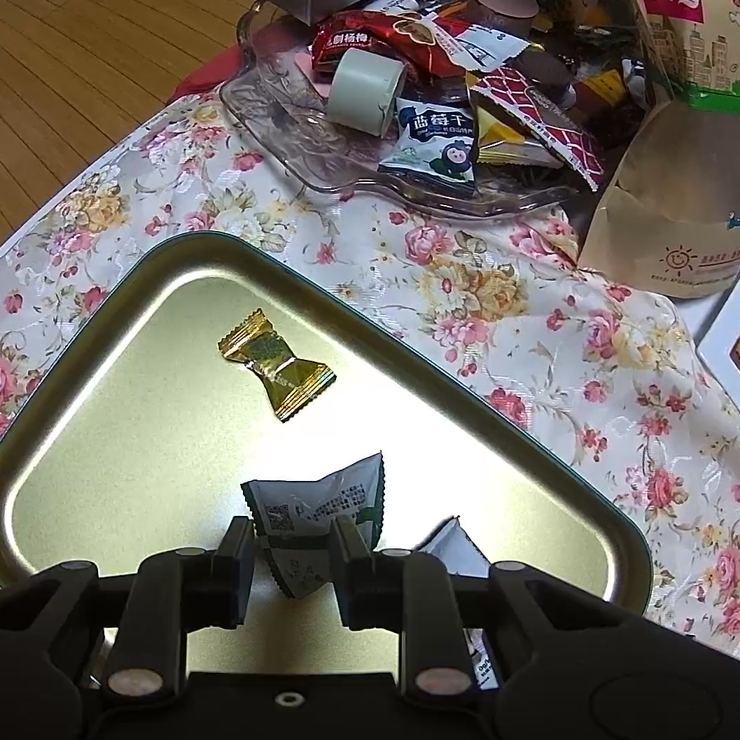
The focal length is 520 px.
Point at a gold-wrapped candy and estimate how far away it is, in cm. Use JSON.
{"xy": [276, 367], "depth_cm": 24.4}
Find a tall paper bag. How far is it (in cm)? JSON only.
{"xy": [706, 160], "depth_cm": 17.2}
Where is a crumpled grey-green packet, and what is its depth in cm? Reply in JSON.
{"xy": [321, 496], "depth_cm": 21.5}
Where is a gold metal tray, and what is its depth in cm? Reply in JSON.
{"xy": [62, 482], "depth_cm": 24.7}
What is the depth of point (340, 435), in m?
0.247
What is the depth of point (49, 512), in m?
0.244
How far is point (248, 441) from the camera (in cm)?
24.9
